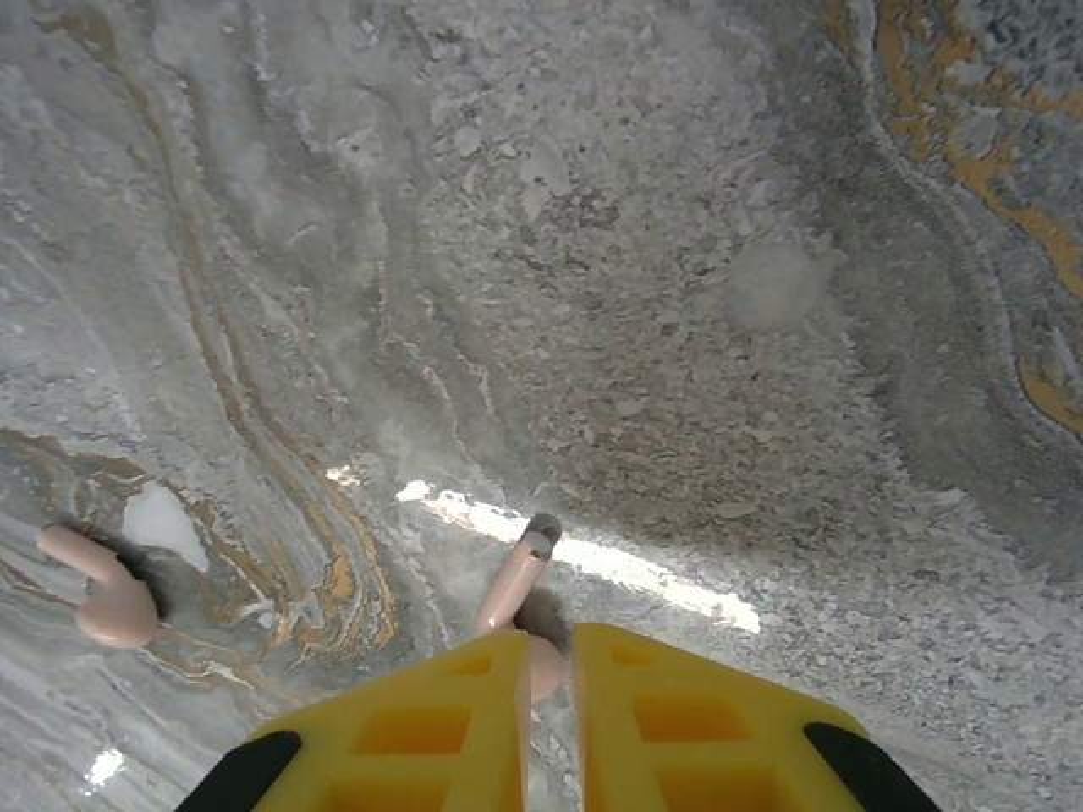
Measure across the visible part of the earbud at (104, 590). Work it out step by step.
Physical size ≈ 2.8 cm
Edge pixels: (76, 533), (132, 647)
Size in the image = √((132 - 76)² + (647 - 533)²) = 127 px
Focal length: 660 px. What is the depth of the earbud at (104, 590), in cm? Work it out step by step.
Distance from the camera = focal length × physical size / size in the image = 660 × 2.8 / 127 = 14.6 cm
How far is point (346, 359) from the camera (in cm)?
11.3
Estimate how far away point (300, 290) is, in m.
0.111
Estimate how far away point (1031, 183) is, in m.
0.079
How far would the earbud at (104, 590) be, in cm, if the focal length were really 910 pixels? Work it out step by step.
Distance from the camera = focal length × physical size / size in the image = 910 × 2.8 / 127 = 20.1 cm
